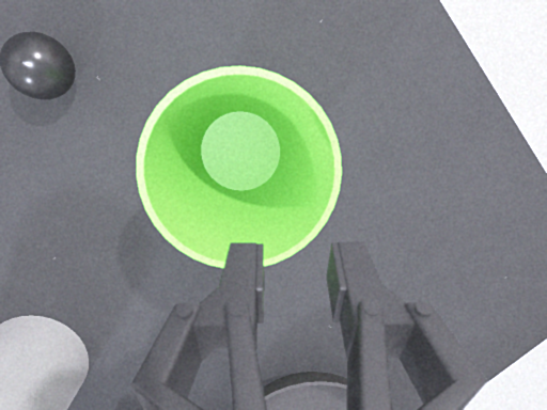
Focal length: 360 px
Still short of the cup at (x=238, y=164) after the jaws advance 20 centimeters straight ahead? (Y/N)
N
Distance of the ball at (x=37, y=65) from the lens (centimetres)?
About 20.9 centimeters
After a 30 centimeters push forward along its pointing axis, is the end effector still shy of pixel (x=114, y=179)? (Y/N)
N
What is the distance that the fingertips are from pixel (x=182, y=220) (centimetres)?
About 7.4 centimeters
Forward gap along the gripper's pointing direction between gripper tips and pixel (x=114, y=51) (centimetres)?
About 16.7 centimeters
